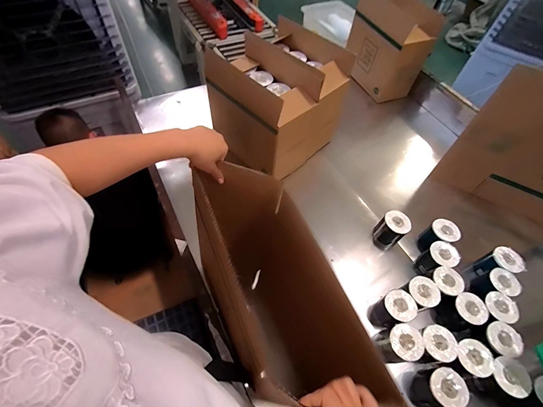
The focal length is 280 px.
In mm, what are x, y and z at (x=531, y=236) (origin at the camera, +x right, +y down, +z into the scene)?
(1061, 136, 1141)

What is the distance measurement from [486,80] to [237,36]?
190.8cm

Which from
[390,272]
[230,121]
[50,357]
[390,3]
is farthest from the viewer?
[390,3]

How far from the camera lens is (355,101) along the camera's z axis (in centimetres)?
154.4

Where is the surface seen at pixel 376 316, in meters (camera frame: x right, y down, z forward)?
(0.329, 0.356, 0.880)

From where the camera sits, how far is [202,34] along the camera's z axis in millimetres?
2180

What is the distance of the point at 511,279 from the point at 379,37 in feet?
3.875

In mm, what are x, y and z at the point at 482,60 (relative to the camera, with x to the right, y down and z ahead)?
(1572, -1070, 2082)

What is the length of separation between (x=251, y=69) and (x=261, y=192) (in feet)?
2.284

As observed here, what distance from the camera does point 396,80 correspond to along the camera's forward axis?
4.625 ft

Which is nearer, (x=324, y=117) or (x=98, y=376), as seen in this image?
(x=98, y=376)

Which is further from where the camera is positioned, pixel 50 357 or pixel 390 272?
pixel 390 272

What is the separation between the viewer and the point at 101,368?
21.7cm

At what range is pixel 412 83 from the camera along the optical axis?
1.452 meters

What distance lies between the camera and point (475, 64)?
2.123 m

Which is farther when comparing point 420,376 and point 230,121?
point 230,121

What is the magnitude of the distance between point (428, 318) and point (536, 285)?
787mm

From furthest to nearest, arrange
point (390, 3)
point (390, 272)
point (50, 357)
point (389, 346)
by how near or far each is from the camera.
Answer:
point (390, 3) > point (390, 272) > point (389, 346) > point (50, 357)

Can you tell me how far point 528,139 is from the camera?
3.180ft

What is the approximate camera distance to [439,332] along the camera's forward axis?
2.615ft

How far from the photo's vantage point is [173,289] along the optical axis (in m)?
1.479

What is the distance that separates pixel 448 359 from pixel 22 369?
92.2cm

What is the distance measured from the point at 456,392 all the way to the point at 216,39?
244.2 cm
